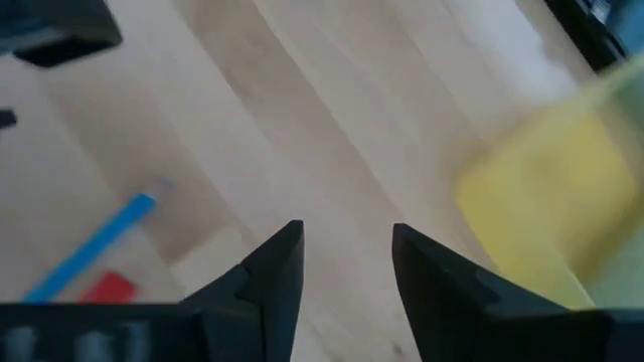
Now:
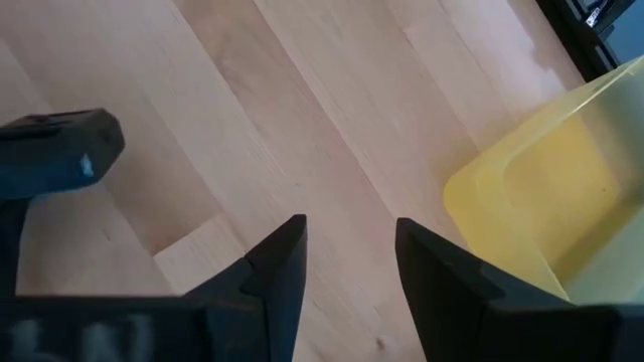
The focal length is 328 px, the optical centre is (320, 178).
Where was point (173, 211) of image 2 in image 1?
[188, 222]
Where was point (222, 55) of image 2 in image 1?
[231, 67]
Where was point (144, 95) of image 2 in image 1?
[156, 108]
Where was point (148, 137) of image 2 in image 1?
[161, 150]
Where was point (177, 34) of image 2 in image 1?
[186, 48]
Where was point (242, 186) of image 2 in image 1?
[254, 195]
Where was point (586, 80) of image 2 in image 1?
[596, 73]
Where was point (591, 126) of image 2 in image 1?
[605, 121]
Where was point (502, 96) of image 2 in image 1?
[512, 94]
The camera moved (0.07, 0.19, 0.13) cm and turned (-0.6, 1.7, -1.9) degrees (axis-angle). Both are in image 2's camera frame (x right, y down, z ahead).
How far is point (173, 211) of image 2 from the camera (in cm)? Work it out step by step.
In image 1: (188, 222)
Lens distortion: small
Without the rotation = (188, 222) rotated by (0.6, -1.7, 1.9) degrees = (175, 214)
Shift in y = 214 - 211 = 3 px, too small to triangulate
Depth ≈ 19.1 cm
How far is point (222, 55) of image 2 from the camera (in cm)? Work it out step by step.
In image 1: (231, 67)
Lens distortion: small
Without the rotation = (231, 67) rotated by (0.6, -1.7, 1.9) degrees = (224, 59)
Shift in y = 59 - 55 = 4 px, too small to triangulate
Depth ≈ 21.2 cm
